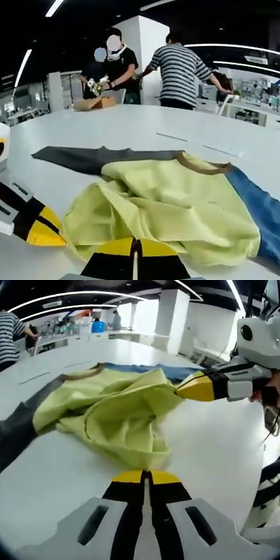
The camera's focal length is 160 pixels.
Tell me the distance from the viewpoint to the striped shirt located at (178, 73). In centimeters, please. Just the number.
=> 135.9
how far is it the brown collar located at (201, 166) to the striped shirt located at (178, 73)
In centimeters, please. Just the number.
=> 127.6
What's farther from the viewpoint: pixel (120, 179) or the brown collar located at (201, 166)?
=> brown collar located at (201, 166)
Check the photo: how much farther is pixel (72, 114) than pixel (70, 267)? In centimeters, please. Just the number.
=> 106.0
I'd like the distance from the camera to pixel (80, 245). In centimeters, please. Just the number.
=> 13.8
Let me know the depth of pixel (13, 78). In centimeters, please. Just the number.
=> 398.4
